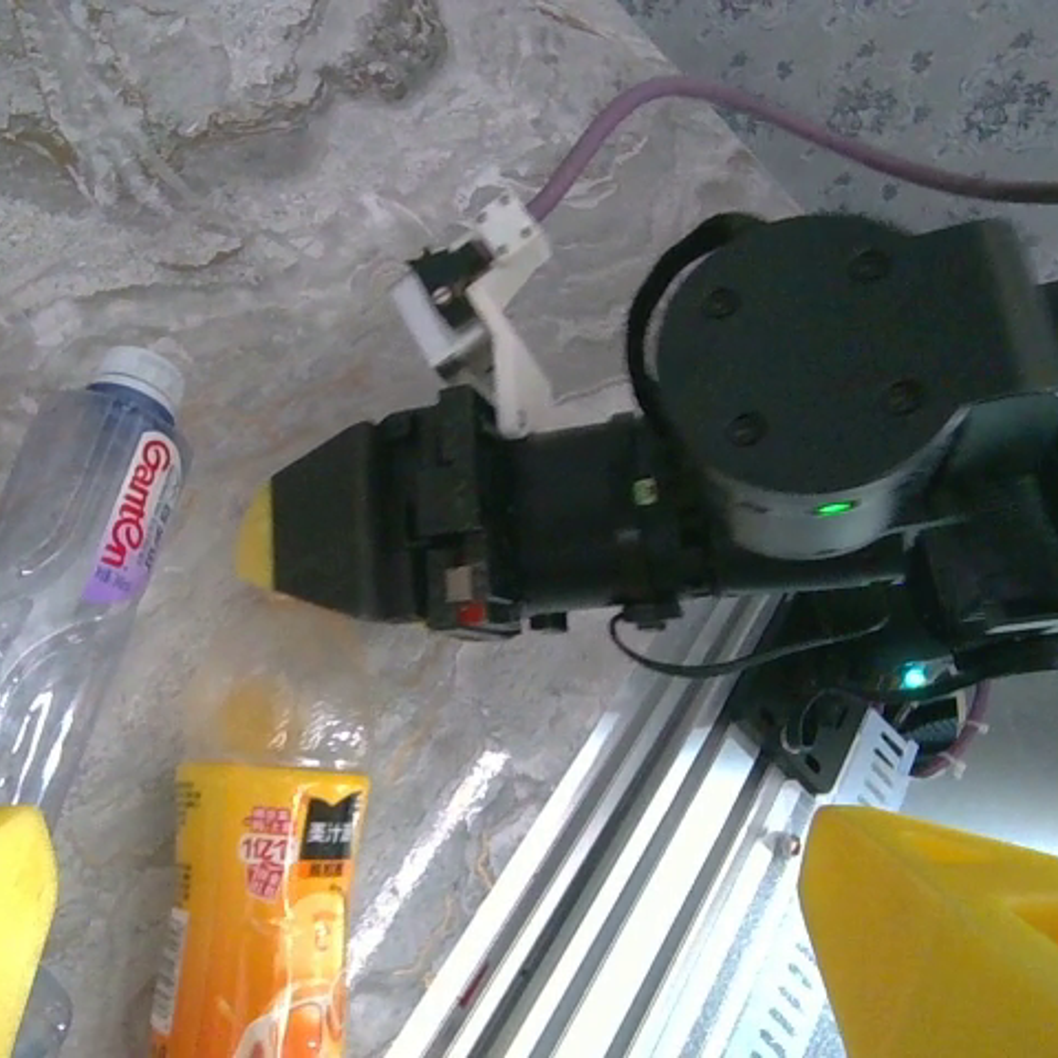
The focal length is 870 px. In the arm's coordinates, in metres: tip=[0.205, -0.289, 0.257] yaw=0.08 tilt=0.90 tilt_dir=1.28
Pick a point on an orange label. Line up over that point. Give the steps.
Orange label: pixel (254, 957)
Going straight down, the gripper lands at: (143, 862)
Offset right in the picture ~ 0.026 m
Offset up in the picture ~ -0.026 m
Picture right, in the arm's axes = (cos(yaw), sin(yaw)) = (cos(0.08), sin(0.08)) = (0.997, 0.080)
Picture up, in the arm's axes = (-sin(yaw), cos(yaw)) = (-0.080, 0.997)
Move = offset right * picture right + offset up * picture up = 0.026 * (0.997, 0.080) + (-0.026) * (-0.080, 0.997) = (0.028, -0.024) m
Target = tip + move = (0.205, -0.289) + (0.028, -0.024) = (0.233, -0.313) m
Distance to move = sqrt(0.028**2 + (-0.024)**2) = 0.037 m
Already lined up (within 0.02 m)? 0.037 >= 0.02, so no
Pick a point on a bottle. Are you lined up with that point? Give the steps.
Bottle: pixel (34, 633)
Going straight down, the gripper lands at: (143, 862)
Offset right in the picture ~ -0.046 m
Offset up in the picture ~ 0.066 m
Picture right, in the arm's axes = (cos(yaw), sin(yaw)) = (cos(0.08), sin(0.08)) = (0.997, 0.080)
Picture up, in the arm's axes = (-sin(yaw), cos(yaw)) = (-0.080, 0.997)
Move = offset right * picture right + offset up * picture up = -0.046 * (0.997, 0.080) + 0.066 * (-0.080, 0.997) = (-0.051, 0.062) m
Target = tip + move = (0.205, -0.289) + (-0.051, 0.062) = (0.154, -0.227) m
Distance to move = sqrt((-0.051)**2 + 0.062**2) = 0.080 m
Lined up (within 0.02 m)? 0.080 >= 0.02, so no
